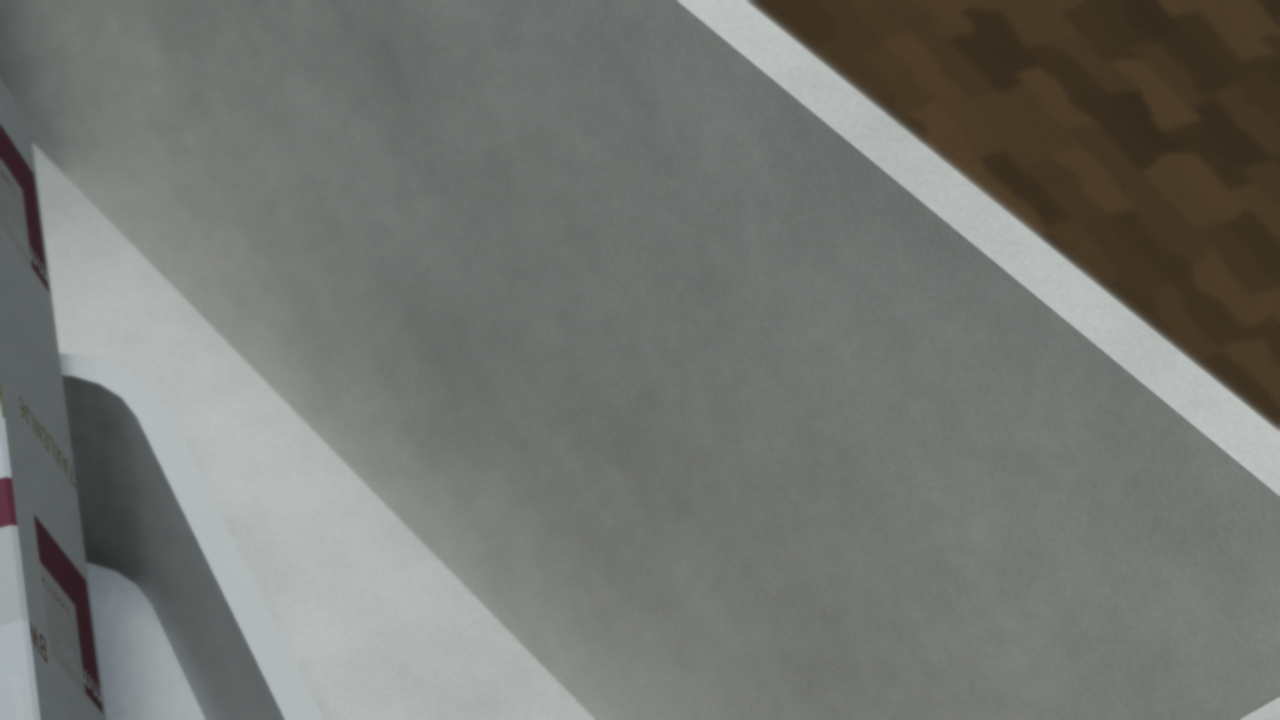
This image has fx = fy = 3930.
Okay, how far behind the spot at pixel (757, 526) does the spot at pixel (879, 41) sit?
Roughly 129.0 cm farther from the camera.
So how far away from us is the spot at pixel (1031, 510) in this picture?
Around 55.3 cm.
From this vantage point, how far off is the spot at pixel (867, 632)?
It's 60.6 cm away.
